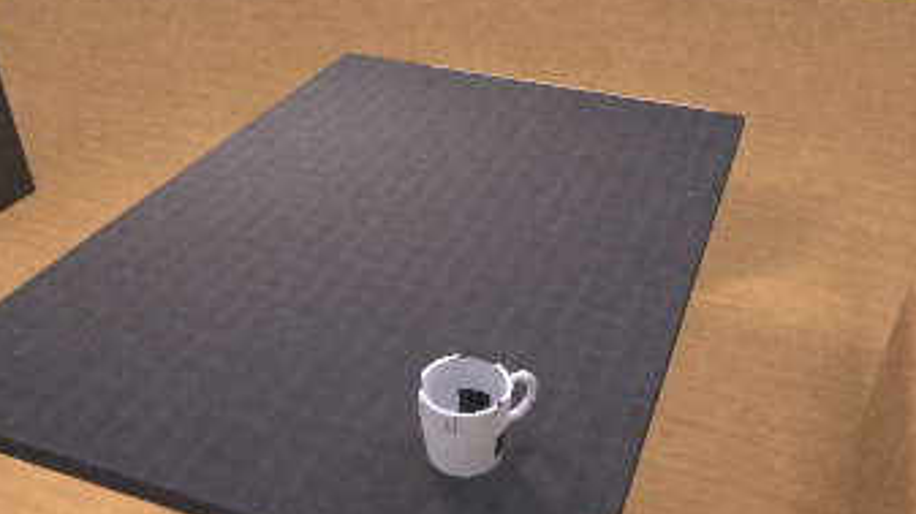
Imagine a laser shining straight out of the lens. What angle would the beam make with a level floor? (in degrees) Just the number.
33
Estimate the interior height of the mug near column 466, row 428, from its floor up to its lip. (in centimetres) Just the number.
8.4
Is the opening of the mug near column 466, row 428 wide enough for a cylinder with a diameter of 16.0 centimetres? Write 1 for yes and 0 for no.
0
